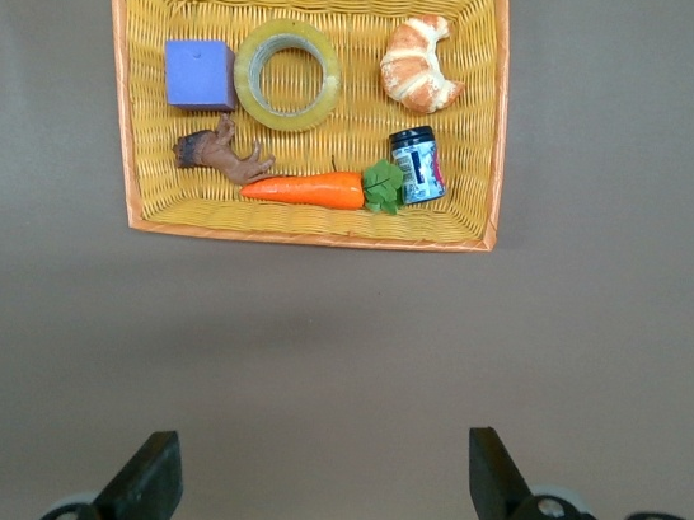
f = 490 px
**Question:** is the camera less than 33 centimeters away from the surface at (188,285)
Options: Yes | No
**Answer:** No

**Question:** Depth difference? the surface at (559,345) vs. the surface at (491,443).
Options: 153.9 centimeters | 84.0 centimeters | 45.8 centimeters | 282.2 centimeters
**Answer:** 45.8 centimeters

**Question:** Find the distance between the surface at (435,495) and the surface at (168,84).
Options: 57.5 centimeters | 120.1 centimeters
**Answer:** 57.5 centimeters

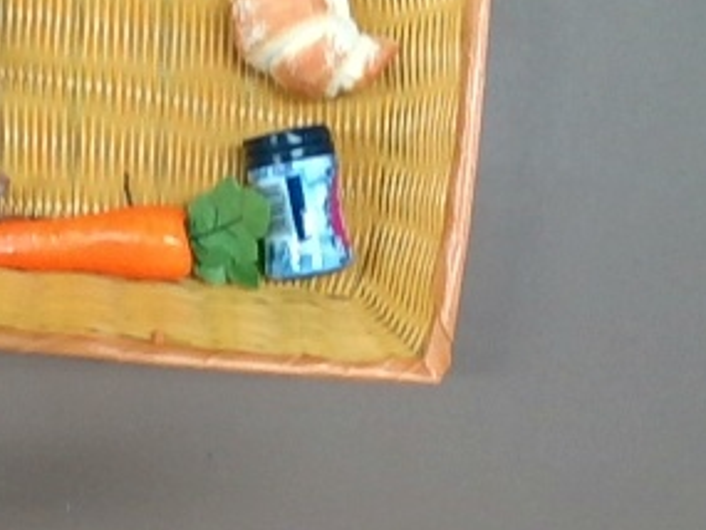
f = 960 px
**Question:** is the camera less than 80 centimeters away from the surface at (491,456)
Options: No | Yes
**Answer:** Yes

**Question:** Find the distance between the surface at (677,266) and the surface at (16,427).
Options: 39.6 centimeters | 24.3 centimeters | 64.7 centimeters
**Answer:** 39.6 centimeters

